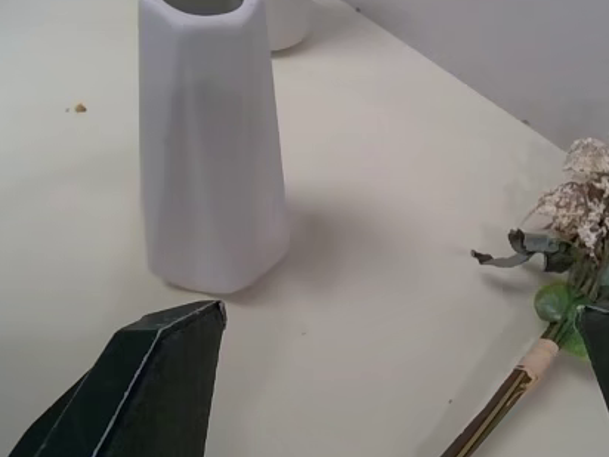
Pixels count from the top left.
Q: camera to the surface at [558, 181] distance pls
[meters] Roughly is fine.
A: 0.40m
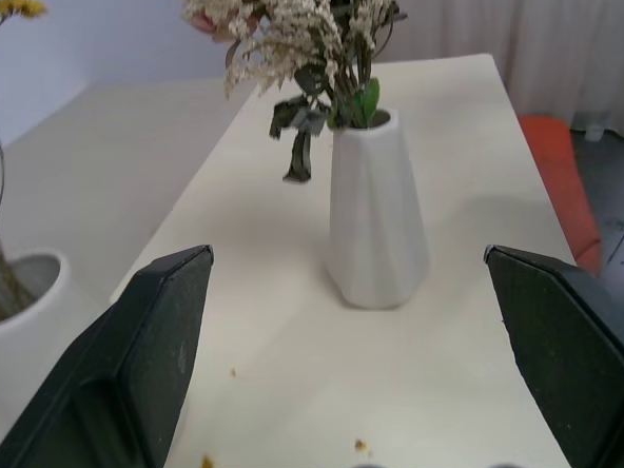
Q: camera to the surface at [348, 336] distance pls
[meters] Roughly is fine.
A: 0.29m
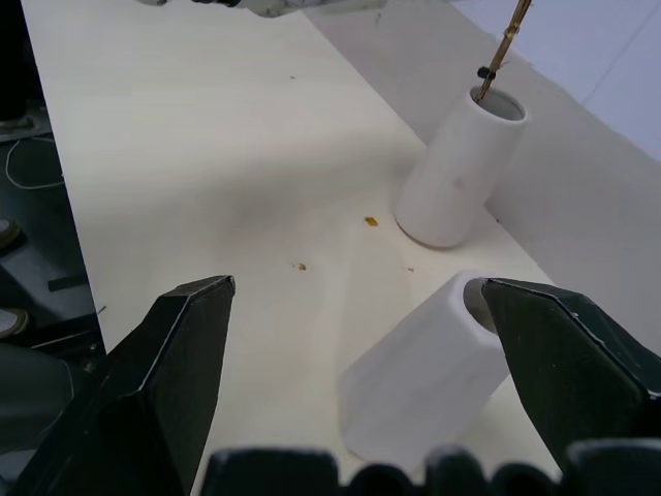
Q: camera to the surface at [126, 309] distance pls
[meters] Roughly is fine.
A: 0.29m
